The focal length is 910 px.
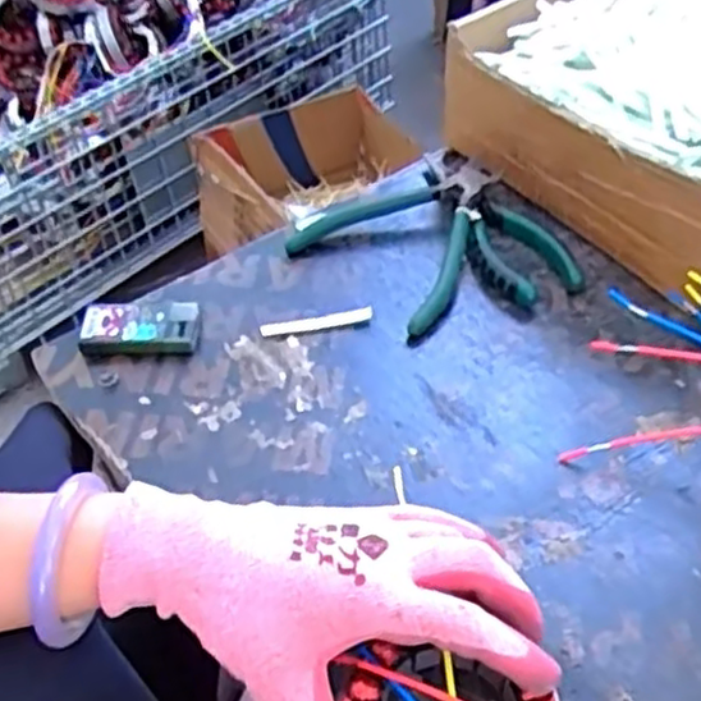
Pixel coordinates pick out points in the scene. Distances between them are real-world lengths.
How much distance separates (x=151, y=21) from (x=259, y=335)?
91.0cm

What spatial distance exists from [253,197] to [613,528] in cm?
81.1

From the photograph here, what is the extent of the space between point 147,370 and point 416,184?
22.5cm

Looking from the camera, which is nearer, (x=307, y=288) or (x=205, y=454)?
(x=205, y=454)

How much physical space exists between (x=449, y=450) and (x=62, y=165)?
0.855 metres

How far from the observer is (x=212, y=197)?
1322 mm

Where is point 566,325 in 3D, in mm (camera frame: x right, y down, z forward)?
(130, -15, 546)

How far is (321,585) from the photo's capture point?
0.341 m

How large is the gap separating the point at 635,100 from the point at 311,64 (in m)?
0.936

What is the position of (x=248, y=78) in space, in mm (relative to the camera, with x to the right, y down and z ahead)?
(-146, -390, 1330)

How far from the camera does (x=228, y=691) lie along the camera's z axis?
29.67 inches

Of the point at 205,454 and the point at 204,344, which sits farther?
the point at 204,344

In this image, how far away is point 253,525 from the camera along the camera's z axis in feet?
1.188

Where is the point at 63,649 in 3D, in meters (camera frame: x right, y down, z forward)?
(-0.118, 0.123, 0.368)

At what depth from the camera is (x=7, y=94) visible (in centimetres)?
134.0

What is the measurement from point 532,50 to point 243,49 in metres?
0.770

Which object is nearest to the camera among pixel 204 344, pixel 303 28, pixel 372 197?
pixel 204 344

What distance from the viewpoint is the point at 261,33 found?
1337 mm

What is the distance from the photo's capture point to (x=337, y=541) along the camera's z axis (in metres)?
0.355

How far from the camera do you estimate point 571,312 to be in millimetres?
554

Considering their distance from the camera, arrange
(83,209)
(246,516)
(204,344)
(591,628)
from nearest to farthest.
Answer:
(246,516) → (591,628) → (204,344) → (83,209)

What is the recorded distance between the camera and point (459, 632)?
0.338 m
